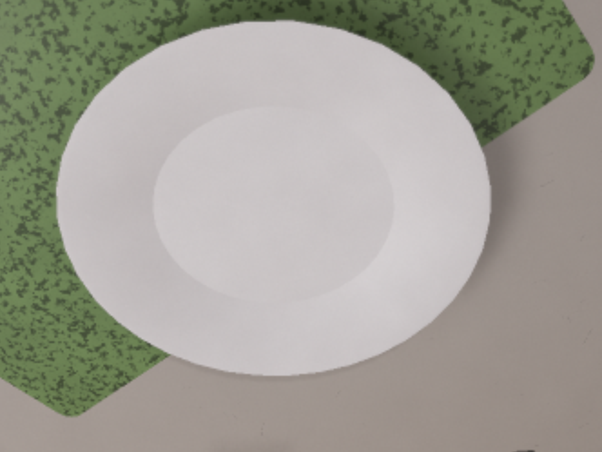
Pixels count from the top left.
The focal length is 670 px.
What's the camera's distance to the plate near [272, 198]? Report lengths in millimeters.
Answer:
294mm
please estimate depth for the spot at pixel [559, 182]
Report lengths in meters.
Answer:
0.296m
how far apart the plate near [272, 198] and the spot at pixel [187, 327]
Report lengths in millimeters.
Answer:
84mm
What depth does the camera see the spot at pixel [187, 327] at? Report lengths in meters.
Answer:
0.329m
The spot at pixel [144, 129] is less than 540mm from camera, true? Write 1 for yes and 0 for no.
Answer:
1
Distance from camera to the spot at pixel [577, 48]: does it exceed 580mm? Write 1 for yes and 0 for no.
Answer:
0
